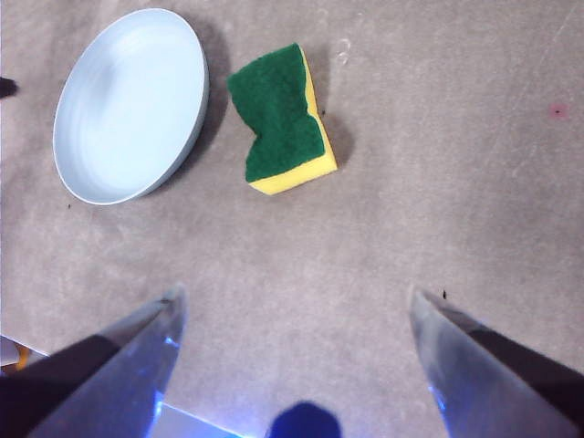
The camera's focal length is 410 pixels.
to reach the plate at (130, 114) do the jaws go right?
no
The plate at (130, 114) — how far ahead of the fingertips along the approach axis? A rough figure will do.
0.31 m
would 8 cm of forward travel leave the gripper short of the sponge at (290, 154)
yes
